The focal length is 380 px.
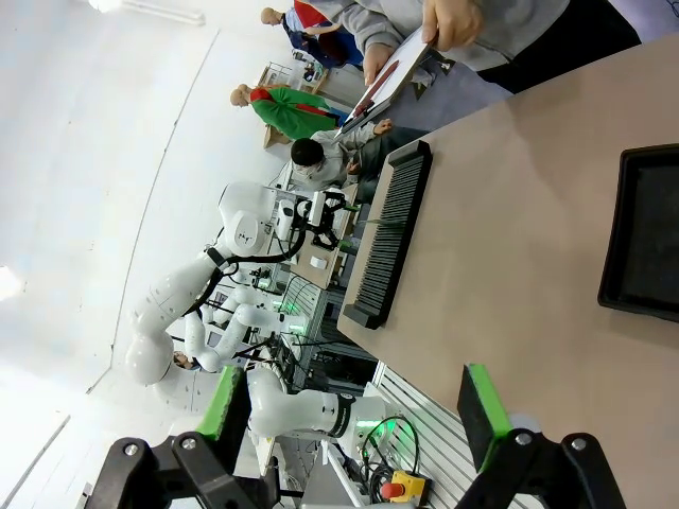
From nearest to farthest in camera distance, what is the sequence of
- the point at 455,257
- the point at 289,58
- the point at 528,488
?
the point at 528,488, the point at 455,257, the point at 289,58

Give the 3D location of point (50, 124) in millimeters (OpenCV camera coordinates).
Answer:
(-4093, -1963, 4024)

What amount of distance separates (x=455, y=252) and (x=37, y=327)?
5.81m

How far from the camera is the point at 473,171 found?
0.72 meters

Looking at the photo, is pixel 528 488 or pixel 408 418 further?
pixel 408 418

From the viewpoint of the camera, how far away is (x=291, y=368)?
2148 millimetres

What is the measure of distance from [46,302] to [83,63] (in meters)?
3.49

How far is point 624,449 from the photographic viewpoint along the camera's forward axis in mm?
284

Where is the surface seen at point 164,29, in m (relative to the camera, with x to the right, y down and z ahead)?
(-2.600, -3.474, 4.488)

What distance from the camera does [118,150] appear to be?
4496 mm

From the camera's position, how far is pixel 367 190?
2548mm

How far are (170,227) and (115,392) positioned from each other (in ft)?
7.72

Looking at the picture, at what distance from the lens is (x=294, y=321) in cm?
215.4

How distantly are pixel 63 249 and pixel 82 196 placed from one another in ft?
2.57

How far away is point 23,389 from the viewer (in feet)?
9.63

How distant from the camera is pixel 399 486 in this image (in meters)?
0.75

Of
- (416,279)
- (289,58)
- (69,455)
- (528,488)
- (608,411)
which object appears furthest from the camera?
(289,58)

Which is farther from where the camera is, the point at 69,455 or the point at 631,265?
the point at 69,455

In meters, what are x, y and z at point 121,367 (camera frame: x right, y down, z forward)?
(-3.187, 1.509, 4.792)

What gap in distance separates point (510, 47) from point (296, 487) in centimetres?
364.4

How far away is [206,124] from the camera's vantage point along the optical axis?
4.92 metres

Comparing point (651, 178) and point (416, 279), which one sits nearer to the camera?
point (651, 178)

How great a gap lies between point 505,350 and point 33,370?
5.10m
